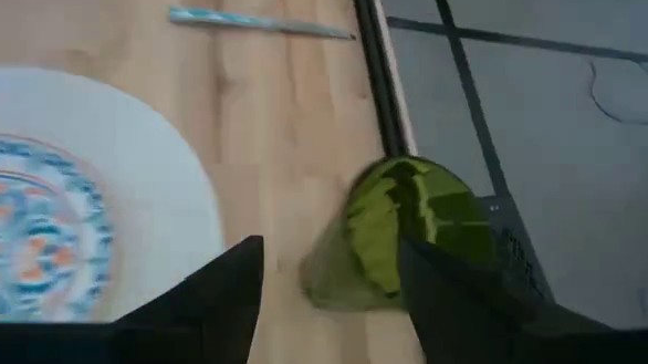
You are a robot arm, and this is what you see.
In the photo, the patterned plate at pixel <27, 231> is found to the left of the gripper.
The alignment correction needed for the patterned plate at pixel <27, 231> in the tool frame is 22.6 cm to the left and 7.6 cm down.
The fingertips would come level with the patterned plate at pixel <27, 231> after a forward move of 15.8 cm.
